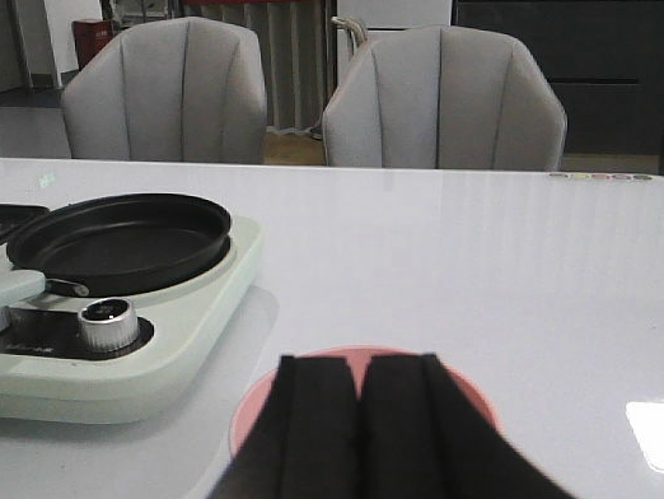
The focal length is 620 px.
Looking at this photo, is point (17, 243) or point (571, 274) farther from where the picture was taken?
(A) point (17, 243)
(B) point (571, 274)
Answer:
B
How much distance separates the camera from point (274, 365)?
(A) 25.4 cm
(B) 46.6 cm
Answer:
B
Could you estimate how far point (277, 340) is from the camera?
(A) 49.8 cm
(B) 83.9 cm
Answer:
A
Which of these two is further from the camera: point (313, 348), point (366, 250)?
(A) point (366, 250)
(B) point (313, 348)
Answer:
A
